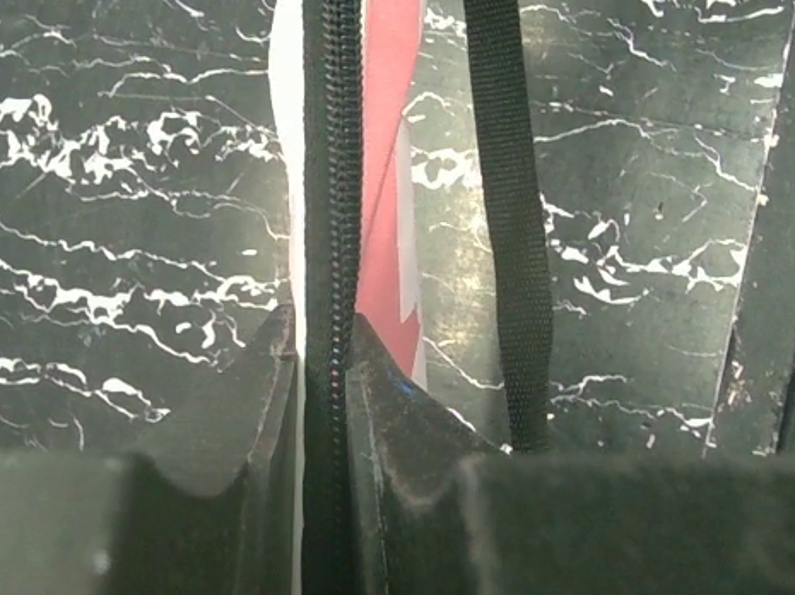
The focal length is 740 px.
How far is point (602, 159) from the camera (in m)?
0.433
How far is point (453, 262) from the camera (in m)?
0.453
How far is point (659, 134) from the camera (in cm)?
42.5
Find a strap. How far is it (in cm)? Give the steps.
Pixel: (500, 127)
Endpoints: (477, 137), (532, 132)
Span in the image = √((532 − 477)² + (137 − 132)²) = 55 px
Actual span ≈ 1.8 cm
Distance from the camera = focal length × actual span ÷ span in the image = 740 × 1.8 ÷ 55 = 24.2 cm
